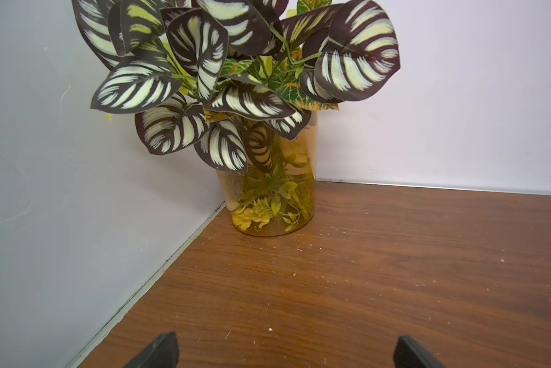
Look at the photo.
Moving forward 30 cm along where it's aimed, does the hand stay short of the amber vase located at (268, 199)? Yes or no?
no

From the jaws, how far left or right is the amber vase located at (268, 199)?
1.8 cm to the left

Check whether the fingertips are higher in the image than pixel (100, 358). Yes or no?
yes

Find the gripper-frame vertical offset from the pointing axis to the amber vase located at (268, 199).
4.8 cm down

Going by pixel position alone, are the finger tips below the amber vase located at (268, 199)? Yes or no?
yes

